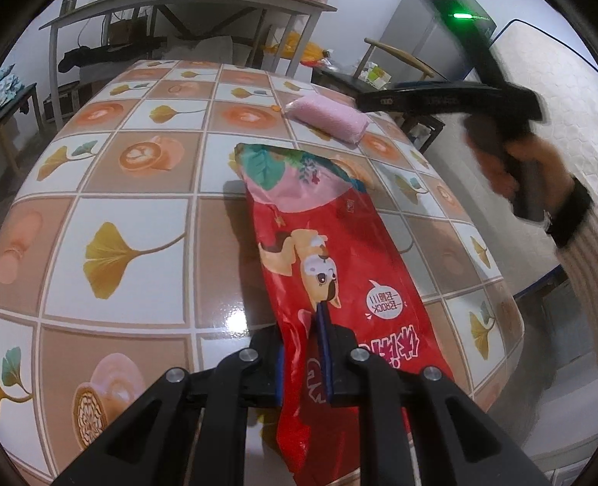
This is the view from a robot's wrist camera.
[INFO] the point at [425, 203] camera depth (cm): 27
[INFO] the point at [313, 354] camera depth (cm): 10
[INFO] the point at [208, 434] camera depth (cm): 4
